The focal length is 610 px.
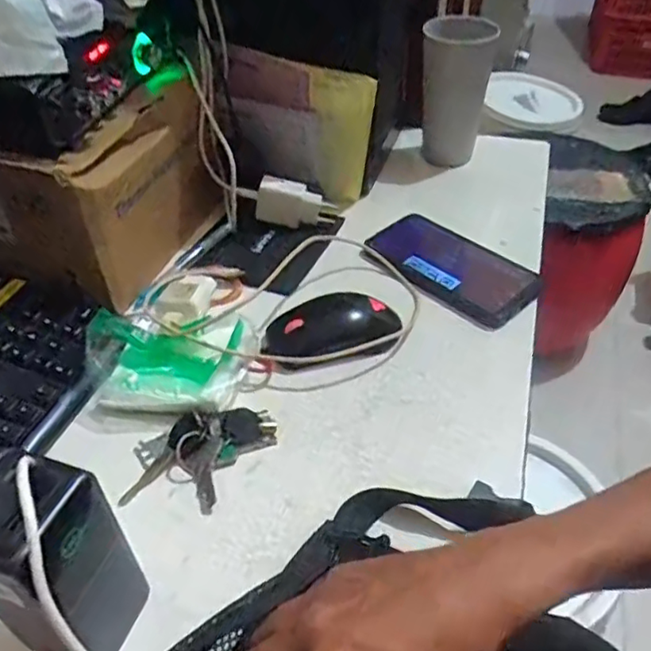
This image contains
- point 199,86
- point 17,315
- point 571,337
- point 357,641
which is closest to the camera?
point 357,641

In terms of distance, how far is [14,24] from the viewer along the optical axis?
0.417 m

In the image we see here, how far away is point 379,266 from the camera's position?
590mm

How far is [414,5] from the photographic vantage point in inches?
23.95

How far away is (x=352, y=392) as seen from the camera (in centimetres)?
47.7

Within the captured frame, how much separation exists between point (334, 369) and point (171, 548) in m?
0.180

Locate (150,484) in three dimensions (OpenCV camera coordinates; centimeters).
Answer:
(-12.0, 11.0, 42.2)

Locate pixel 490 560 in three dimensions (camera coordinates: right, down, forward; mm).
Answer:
(75, 108, 277)

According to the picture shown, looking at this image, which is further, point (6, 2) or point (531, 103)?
point (531, 103)

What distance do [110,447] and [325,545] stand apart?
192mm

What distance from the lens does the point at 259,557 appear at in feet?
1.253

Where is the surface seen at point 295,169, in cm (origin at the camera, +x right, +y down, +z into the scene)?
(-3.1, -16.4, 65.1)

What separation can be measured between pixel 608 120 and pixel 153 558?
8.584 ft

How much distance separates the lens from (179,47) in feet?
1.876

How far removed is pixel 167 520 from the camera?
0.403 m

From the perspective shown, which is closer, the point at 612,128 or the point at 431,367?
the point at 431,367

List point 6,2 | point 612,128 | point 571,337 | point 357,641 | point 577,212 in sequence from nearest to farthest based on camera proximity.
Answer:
1. point 357,641
2. point 6,2
3. point 577,212
4. point 571,337
5. point 612,128

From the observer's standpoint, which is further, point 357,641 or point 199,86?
point 199,86

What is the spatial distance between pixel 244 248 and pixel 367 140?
167 mm

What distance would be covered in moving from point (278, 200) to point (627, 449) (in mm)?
1096

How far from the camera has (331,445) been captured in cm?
44.4

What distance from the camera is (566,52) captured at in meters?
2.432

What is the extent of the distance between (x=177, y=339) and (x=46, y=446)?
121mm
